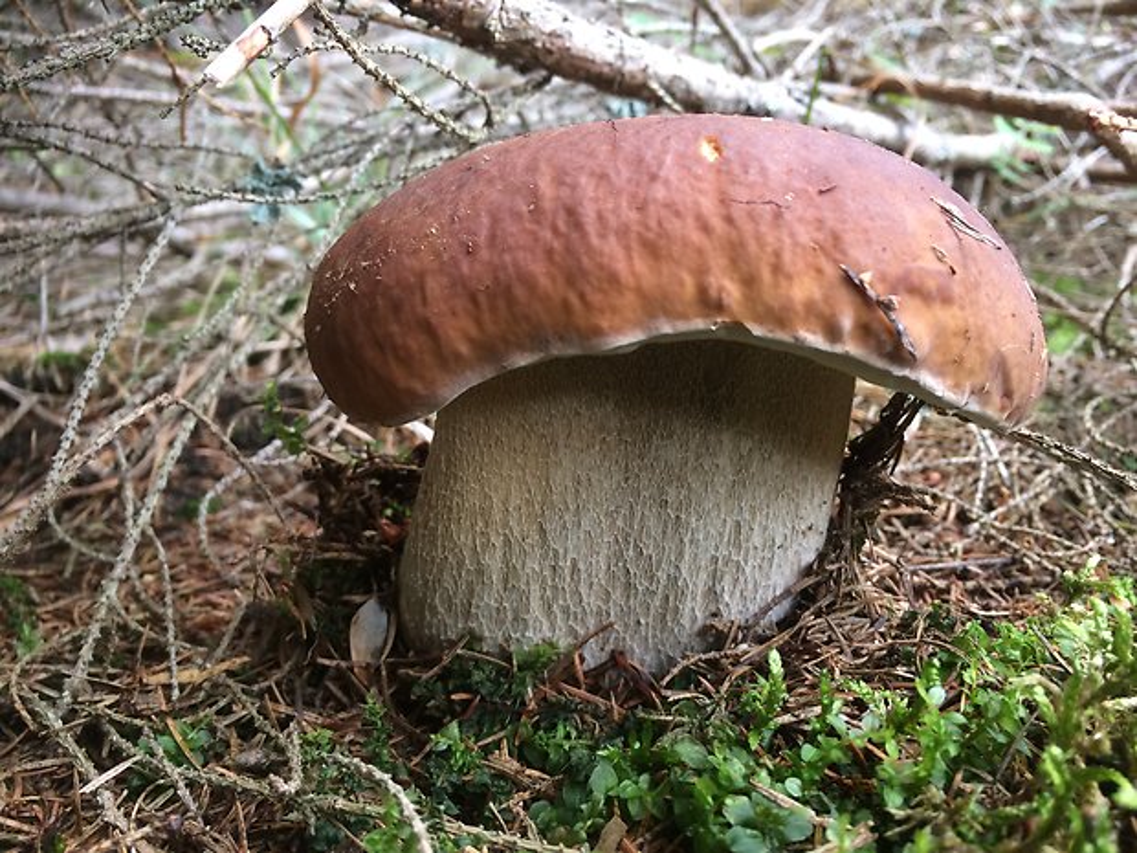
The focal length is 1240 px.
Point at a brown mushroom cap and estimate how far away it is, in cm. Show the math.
Location: (675, 265)
Opposite edges: (318, 270), (1016, 265)
Span in pixels = √((1016 - 318)² + (270 - 265)²) = 698 px
Real span ≈ 12.9 cm
Distance from the camera = focal length × real span / span in pixels = 1240 × 12.9 / 698 = 22.9 cm
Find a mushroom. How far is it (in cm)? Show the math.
Location: (653, 364)
Opposite edges: (351, 413), (1011, 254)
Span in pixels = √((1011 - 351)² + (413 - 254)²) = 679 px
Real span ≈ 13.2 cm
Distance from the camera = focal length × real span / span in pixels = 1240 × 13.2 / 679 = 24.1 cm
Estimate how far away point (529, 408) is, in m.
0.26
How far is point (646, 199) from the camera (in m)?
0.23
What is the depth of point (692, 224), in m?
0.22
